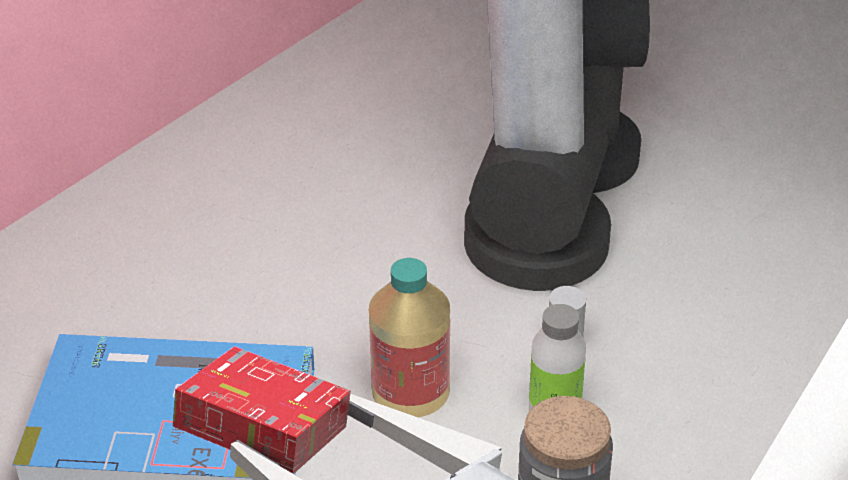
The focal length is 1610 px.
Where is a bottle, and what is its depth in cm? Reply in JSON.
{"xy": [410, 341], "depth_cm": 132.5}
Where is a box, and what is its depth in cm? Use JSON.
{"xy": [261, 408], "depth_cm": 97.8}
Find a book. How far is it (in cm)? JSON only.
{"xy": [127, 410], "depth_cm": 135.3}
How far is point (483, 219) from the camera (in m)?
1.479
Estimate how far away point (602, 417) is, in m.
1.228
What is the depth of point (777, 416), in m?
1.383
